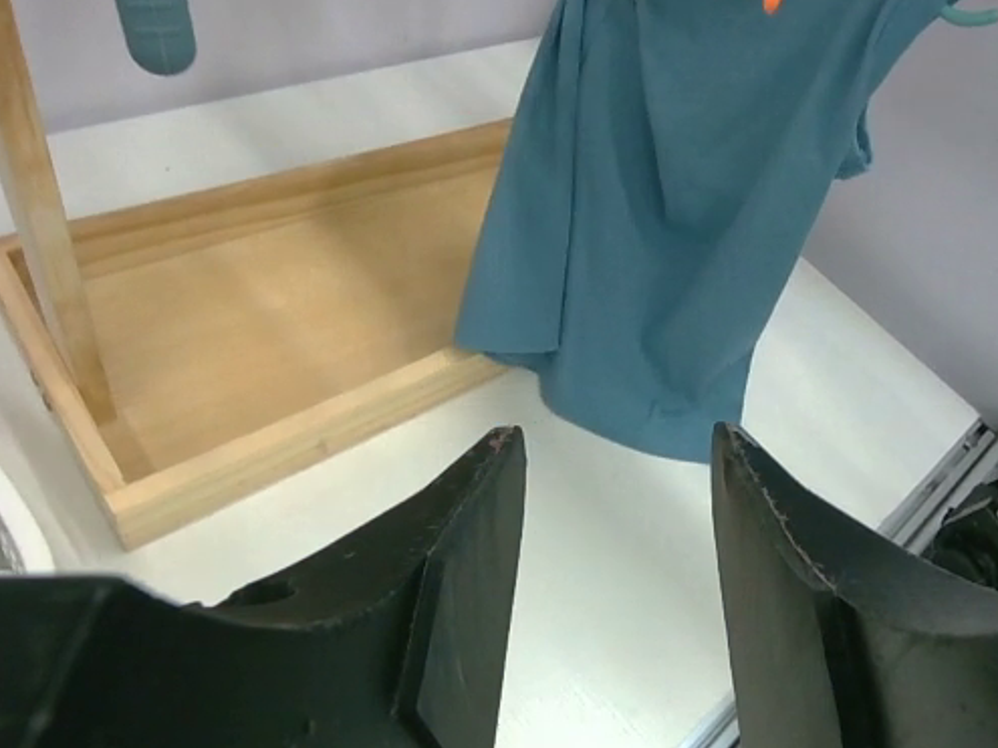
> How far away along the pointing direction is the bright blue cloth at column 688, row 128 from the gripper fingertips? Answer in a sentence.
To be level with the bright blue cloth at column 688, row 128, the gripper must still advance 33.2 centimetres.
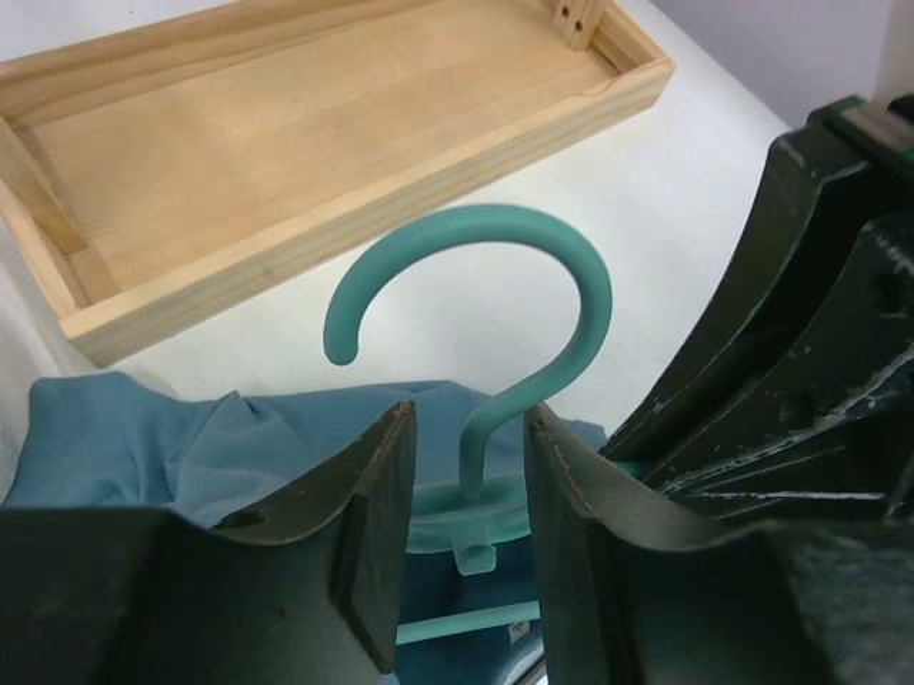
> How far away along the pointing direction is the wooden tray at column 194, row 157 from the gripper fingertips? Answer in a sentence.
To be level with the wooden tray at column 194, row 157, the gripper must still advance 32.9 centimetres.
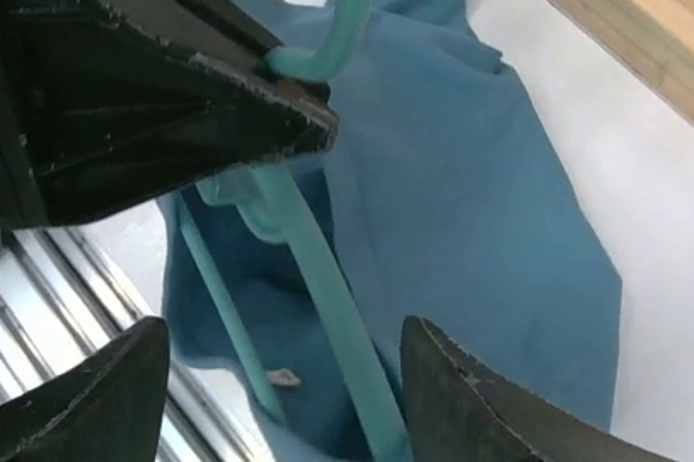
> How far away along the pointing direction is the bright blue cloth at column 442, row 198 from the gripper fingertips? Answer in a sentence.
To be level with the bright blue cloth at column 442, row 198, the gripper must still advance 16.4 centimetres.
